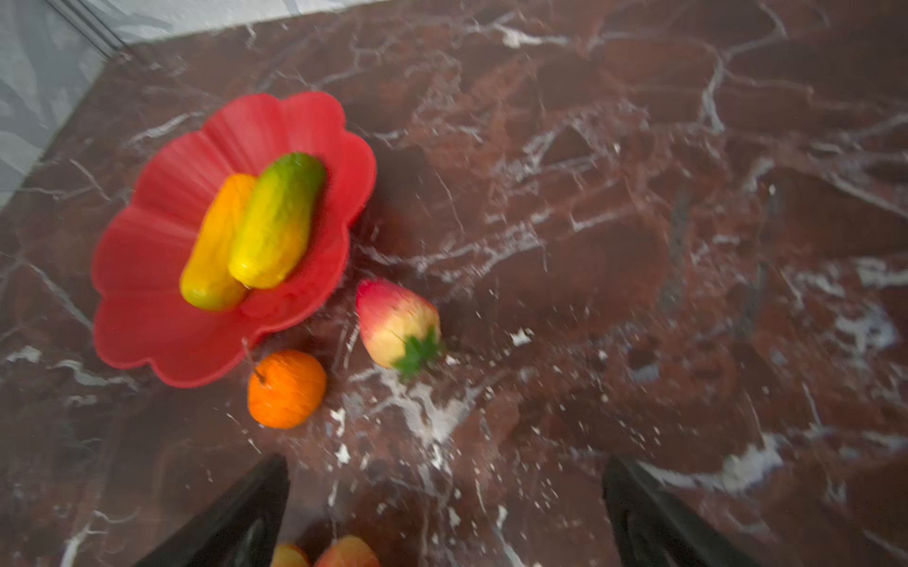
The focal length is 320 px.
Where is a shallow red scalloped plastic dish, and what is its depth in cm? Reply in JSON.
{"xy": [152, 329], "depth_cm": 25.5}
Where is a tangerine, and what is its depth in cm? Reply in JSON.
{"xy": [288, 381], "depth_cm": 20.9}
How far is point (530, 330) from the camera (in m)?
0.22
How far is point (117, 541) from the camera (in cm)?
23.4
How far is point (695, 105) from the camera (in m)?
0.26
